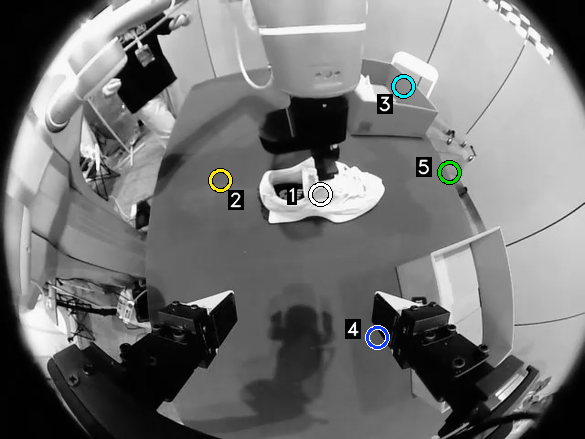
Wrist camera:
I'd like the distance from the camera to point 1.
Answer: Approx. 358 millimetres.
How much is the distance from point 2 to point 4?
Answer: Approx. 554 millimetres.
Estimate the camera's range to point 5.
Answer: Approx. 1504 millimetres.
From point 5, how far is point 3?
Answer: Approx. 1424 millimetres.
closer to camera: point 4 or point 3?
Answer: Point 4.
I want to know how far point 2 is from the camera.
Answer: Approx. 478 millimetres.
